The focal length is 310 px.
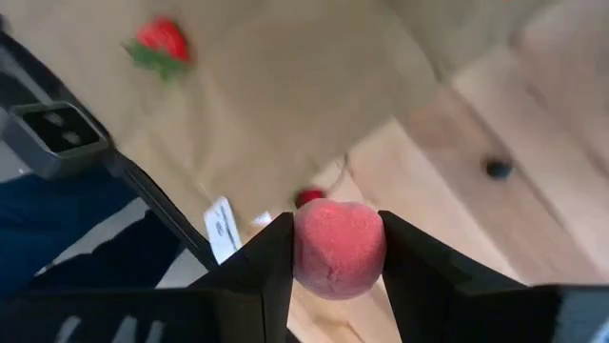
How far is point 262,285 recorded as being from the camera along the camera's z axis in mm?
60

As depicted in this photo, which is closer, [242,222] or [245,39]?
[245,39]

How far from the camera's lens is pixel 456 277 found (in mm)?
62

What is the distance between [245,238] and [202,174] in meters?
0.063

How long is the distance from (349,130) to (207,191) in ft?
0.409

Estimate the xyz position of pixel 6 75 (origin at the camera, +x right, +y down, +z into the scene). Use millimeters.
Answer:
(-239, -75, 241)

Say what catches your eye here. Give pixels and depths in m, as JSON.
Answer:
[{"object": "pink-red round fruit", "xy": [339, 245], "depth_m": 0.088}]

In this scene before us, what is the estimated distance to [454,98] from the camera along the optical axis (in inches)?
7.91

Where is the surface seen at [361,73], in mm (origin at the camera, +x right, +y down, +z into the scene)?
(34, -66, 207)

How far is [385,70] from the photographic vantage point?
0.203m

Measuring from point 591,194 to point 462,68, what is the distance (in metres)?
0.121

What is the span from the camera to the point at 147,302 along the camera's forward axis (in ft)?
0.115

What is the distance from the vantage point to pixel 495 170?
201 mm

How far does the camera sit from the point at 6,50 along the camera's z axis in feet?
0.820

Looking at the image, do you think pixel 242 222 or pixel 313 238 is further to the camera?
pixel 242 222

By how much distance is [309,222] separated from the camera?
93 millimetres

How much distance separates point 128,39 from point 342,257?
0.239 meters

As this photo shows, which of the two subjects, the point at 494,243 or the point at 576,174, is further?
the point at 494,243
